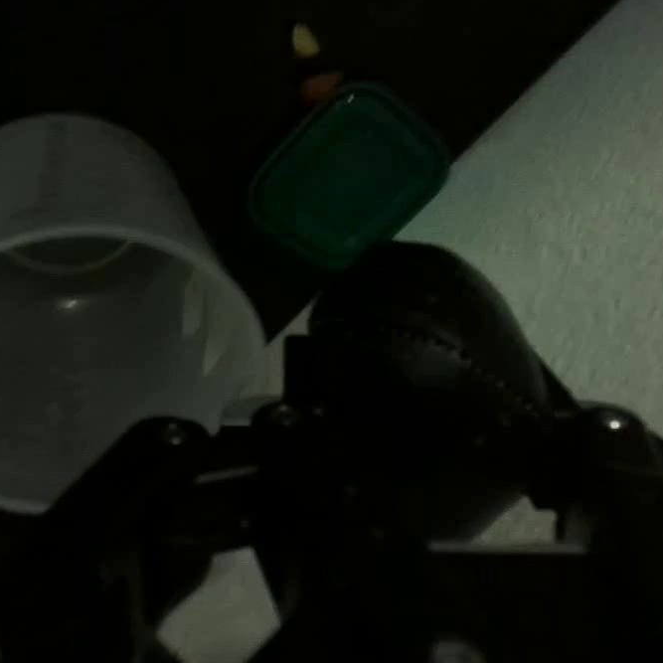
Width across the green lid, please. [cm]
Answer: Approximately 9.0 centimeters
